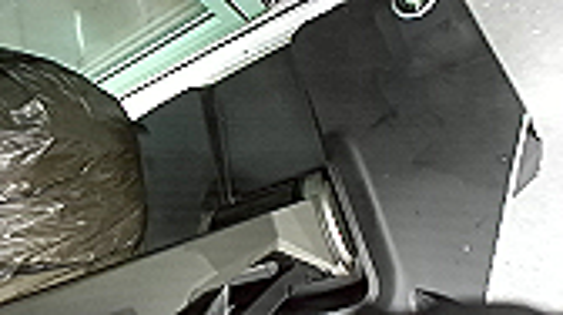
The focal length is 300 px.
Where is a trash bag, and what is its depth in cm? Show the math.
Pixel: (72, 199)
Edges: (72, 72), (72, 266)
Apparent span = 266 - 72 = 194 px
Real span: about 21.0 cm
Depth = focal length * real span / apparent span = 300 * 21.0 / 194 = 32.5 cm
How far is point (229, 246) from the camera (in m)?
0.21
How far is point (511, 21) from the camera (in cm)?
58.5
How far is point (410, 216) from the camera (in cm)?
38.0
